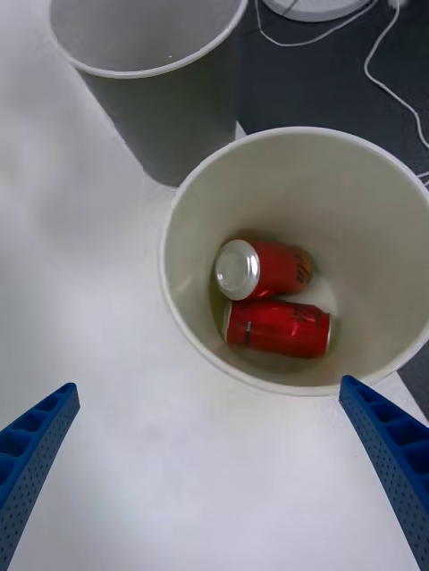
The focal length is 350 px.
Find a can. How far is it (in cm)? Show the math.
Position in the image: (237, 270)
Opposite edges: (263, 241), (263, 297)
Span in the image = 297 − 241 = 56 px
True span ≈ 6.5 cm
Depth = focal length × true span ÷ span in the image = 350 × 6.5 ÷ 56 = 40.6 cm
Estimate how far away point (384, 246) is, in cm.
32.1
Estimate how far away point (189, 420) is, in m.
0.454
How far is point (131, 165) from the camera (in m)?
0.593
